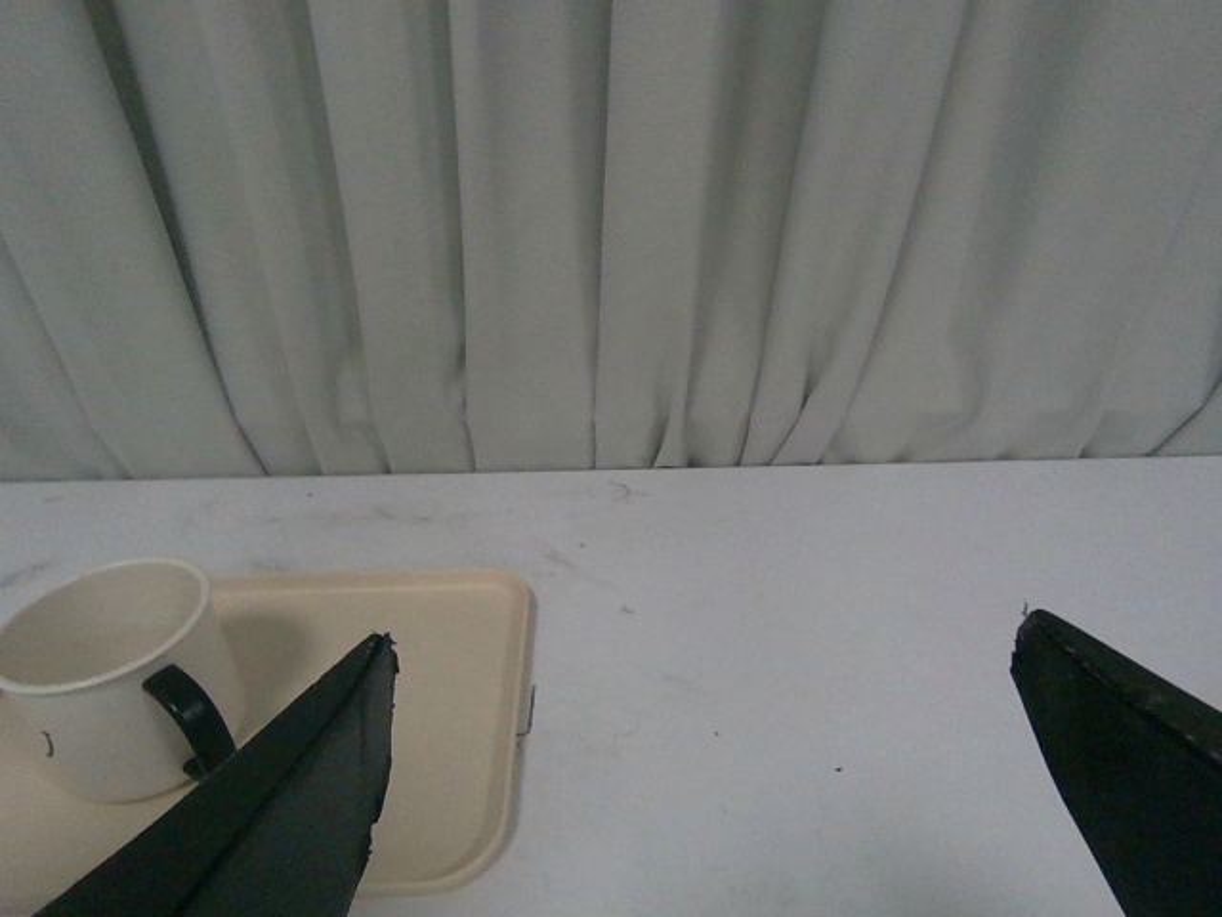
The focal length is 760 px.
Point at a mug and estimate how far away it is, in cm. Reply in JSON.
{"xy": [121, 682], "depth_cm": 33.0}
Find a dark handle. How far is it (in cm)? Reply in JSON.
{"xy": [167, 686], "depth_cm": 33.9}
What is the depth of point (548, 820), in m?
0.367
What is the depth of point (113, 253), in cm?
51.1
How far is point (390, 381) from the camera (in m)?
0.574
